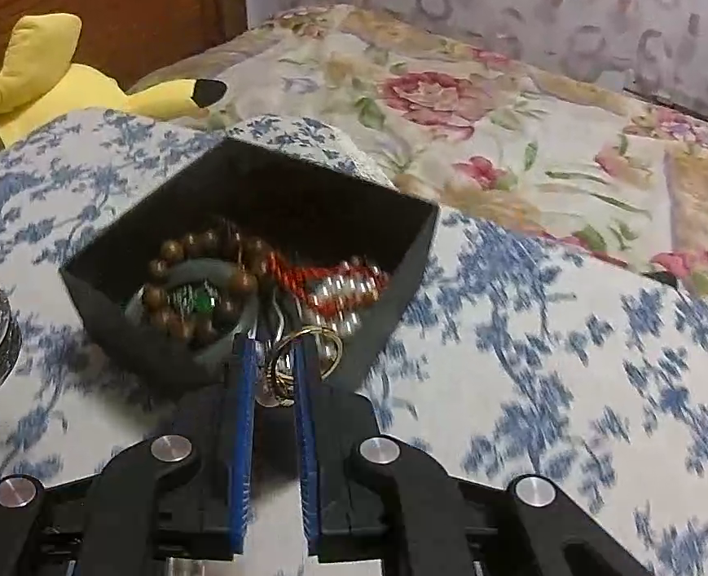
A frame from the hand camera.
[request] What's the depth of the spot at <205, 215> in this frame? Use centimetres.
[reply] around 27.6 centimetres
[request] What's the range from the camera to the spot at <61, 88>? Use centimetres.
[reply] around 58.4 centimetres
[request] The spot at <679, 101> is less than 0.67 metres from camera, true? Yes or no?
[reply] no
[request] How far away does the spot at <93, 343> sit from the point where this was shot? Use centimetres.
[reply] around 23.7 centimetres
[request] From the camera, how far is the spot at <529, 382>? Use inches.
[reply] around 9.3 inches
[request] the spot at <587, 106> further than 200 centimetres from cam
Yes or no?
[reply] no
